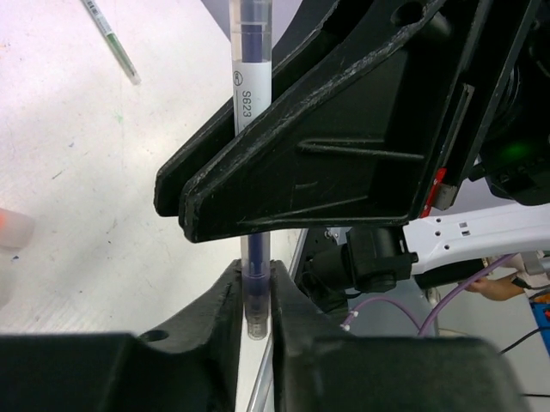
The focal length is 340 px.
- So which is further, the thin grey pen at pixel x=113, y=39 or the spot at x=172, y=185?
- the thin grey pen at pixel x=113, y=39
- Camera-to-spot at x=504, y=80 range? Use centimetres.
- 11.3 cm
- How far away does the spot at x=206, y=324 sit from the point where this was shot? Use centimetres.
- 7.9 cm
